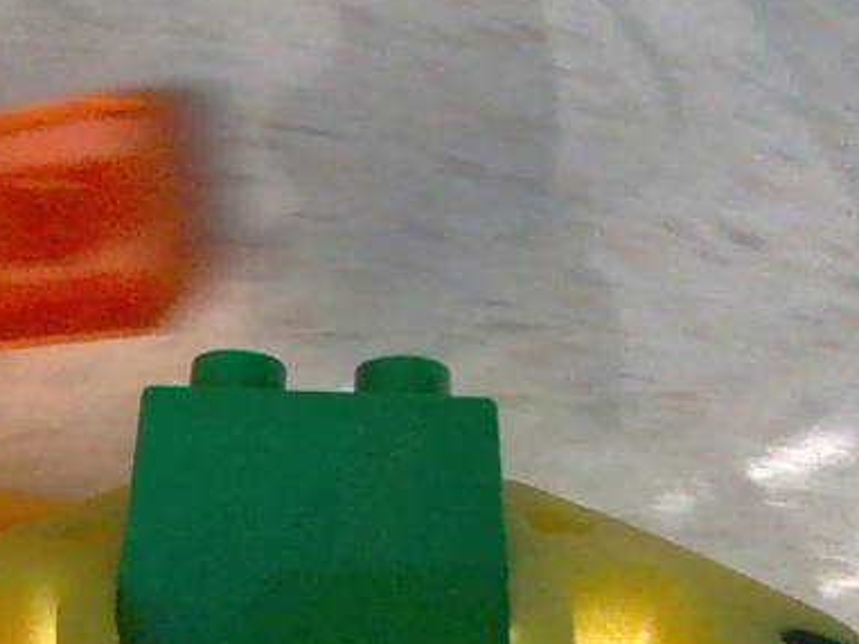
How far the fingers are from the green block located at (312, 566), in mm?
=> 23
